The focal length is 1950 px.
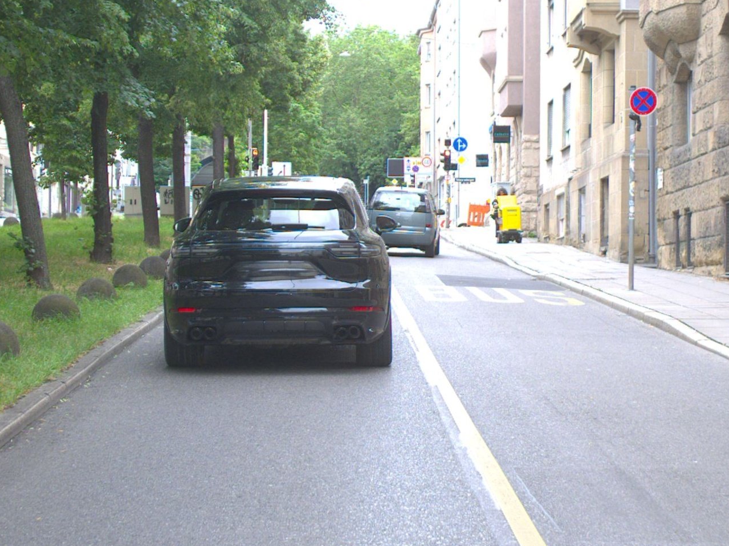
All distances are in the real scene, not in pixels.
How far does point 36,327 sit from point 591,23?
94.4 feet

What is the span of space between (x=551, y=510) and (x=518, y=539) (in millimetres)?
906

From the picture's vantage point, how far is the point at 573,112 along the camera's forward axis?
54051 mm

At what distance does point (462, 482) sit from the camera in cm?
1060

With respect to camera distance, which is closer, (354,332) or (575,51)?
(354,332)

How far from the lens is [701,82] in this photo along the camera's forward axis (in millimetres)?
35506

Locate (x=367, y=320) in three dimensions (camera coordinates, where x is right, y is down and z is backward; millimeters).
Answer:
(23, 379, -15690)

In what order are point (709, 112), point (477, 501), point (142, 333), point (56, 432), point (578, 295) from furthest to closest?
point (709, 112)
point (578, 295)
point (142, 333)
point (56, 432)
point (477, 501)

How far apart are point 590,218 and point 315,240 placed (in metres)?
34.6

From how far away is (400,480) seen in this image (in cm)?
1095

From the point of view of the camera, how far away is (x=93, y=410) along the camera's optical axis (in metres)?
14.1

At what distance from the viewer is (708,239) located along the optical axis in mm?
33329

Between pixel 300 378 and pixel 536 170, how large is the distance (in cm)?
4922

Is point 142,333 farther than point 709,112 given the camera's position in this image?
No

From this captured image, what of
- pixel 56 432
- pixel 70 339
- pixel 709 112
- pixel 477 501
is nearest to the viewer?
pixel 477 501

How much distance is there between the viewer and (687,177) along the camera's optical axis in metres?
35.6

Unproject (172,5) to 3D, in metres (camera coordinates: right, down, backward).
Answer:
(-3.10, -4.29, -31.56)

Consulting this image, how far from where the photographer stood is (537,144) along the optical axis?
213ft

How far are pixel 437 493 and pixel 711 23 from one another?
23795mm

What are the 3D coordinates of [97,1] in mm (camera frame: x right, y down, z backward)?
(-3677, -3714, -26872)

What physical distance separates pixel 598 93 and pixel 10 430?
39119 mm

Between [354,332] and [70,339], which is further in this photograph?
[70,339]

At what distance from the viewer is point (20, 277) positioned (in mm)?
26084
